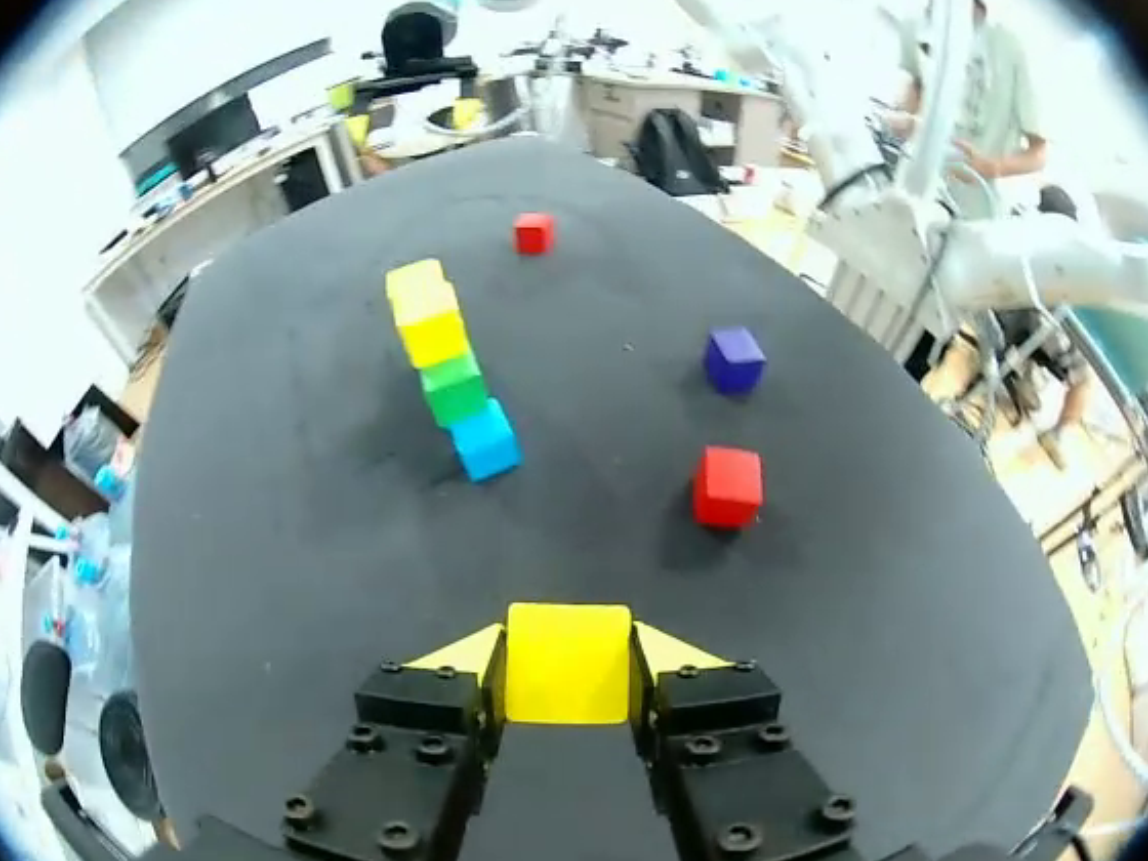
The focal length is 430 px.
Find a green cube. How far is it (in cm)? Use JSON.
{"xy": [452, 384], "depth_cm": 21.3}
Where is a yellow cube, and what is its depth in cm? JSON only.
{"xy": [566, 663], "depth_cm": 10.8}
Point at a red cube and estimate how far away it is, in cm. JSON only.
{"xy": [730, 476], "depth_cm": 21.1}
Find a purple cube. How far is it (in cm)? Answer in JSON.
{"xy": [734, 359], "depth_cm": 25.4}
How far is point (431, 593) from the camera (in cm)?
21.6
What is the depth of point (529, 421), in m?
0.273
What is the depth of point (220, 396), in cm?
31.1
